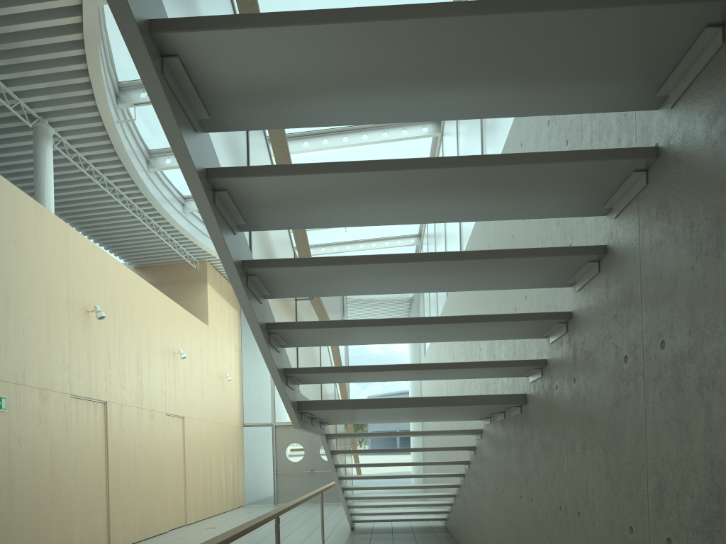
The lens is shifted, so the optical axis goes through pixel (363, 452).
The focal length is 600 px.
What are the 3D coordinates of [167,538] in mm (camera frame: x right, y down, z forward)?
(-3054, 1354, 9417)

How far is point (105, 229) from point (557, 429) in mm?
10205

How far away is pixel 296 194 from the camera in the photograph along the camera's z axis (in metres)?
2.19

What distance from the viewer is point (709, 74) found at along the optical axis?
5.49ft

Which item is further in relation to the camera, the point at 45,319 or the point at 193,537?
the point at 193,537

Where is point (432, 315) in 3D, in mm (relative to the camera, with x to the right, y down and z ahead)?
(1358, -2686, 11834)

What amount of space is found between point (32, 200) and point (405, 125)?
535cm

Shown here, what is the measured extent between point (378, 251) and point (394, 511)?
819cm

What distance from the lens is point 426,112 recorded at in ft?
6.45

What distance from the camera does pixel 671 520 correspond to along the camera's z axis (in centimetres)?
197

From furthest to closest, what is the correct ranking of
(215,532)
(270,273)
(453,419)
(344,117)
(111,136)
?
(215,532)
(111,136)
(453,419)
(270,273)
(344,117)

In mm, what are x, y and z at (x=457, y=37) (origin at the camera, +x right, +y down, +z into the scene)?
(254, -1114, 1618)

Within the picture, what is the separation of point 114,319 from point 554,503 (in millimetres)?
7179

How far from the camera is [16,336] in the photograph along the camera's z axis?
6197 mm

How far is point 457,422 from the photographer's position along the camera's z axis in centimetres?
782

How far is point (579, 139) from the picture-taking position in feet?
9.08

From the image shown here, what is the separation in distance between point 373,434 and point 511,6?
4424 millimetres

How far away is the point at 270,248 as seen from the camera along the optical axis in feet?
10.9

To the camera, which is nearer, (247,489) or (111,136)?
(111,136)

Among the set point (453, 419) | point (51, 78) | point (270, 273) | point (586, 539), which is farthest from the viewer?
point (51, 78)

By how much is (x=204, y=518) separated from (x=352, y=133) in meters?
7.63

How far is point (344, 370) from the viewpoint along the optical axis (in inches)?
137

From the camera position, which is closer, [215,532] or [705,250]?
[705,250]
